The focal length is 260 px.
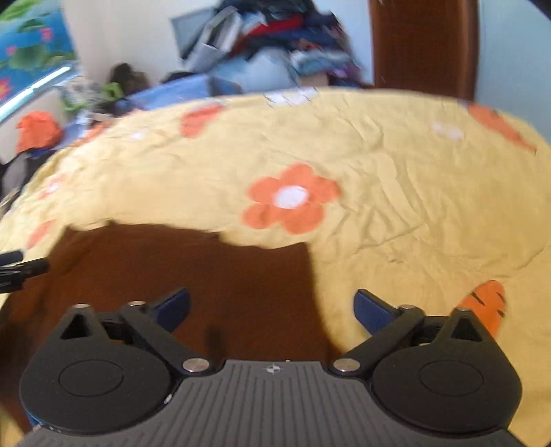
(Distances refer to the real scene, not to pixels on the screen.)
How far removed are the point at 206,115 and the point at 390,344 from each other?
515mm

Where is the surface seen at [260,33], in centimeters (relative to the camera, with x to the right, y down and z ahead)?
(-8.0, -133.4, 136.4)

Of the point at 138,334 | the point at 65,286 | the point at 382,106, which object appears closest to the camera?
the point at 138,334

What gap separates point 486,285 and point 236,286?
20.0 cm

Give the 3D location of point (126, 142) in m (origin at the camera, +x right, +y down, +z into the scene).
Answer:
(-0.321, -0.193, 0.476)

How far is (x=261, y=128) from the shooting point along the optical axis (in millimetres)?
379

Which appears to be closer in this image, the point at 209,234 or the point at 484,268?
the point at 484,268

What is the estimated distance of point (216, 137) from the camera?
0.388 m

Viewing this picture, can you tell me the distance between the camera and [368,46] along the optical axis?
5.409 ft

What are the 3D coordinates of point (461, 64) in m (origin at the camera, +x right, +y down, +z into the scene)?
(1.703, -1.491, 1.447)

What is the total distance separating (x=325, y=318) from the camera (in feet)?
0.544

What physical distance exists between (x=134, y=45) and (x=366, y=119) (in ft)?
9.450

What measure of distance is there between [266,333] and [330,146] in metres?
0.241

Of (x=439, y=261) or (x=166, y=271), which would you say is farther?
(x=166, y=271)

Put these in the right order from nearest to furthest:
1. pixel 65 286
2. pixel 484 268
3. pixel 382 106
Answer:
pixel 484 268
pixel 65 286
pixel 382 106

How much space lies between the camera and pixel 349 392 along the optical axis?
0.047 metres

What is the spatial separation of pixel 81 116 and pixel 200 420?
97.7 centimetres

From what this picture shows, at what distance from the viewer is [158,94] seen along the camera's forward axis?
792 millimetres

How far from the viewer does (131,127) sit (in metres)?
0.553

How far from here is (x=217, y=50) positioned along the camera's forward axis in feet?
4.430

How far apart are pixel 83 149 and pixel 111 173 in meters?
0.306

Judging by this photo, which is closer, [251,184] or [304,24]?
[251,184]

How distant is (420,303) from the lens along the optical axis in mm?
156
